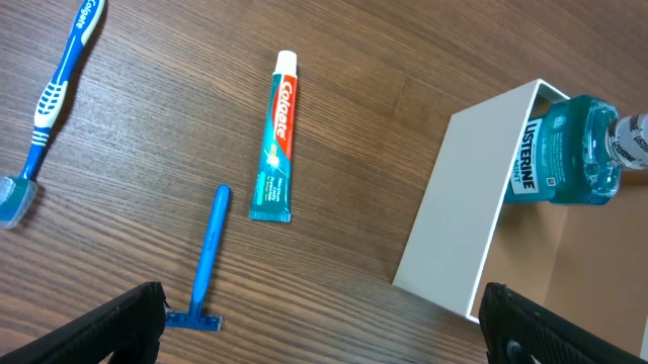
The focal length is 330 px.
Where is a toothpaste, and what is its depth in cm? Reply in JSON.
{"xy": [270, 200], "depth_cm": 27.0}
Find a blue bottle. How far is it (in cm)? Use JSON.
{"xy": [581, 145], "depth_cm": 21.0}
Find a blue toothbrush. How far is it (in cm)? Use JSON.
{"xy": [18, 187], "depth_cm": 22.1}
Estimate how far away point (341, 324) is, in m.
0.289
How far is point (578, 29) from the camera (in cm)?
41.0
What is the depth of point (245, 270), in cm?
27.0
